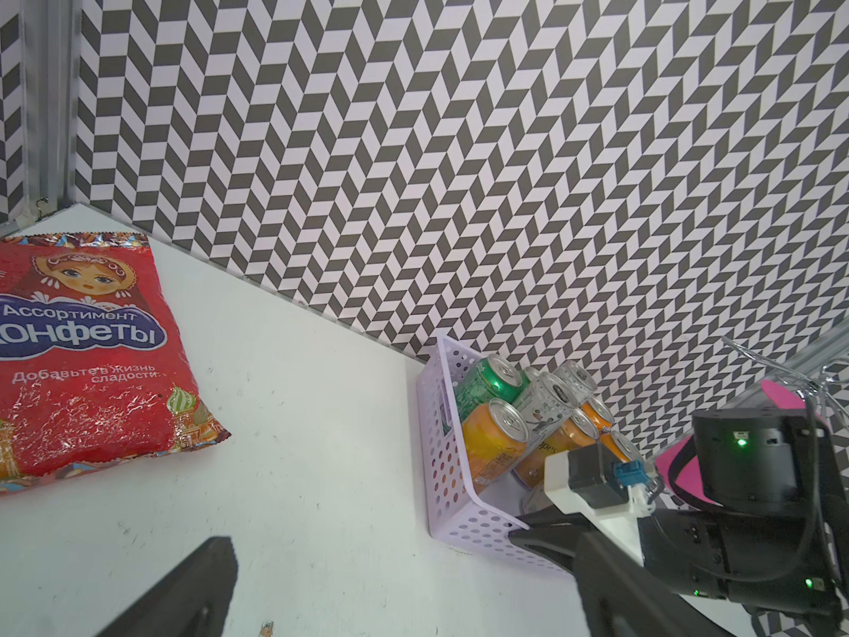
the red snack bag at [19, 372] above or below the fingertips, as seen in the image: above
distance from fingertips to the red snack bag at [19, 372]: 12 inches
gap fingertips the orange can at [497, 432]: 12 inches
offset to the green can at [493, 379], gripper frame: right by 5 inches, down by 6 inches and forward by 13 inches
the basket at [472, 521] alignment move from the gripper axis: right by 3 inches and down by 8 inches
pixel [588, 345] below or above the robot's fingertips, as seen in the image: above
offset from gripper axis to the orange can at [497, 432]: right by 5 inches and down by 6 inches
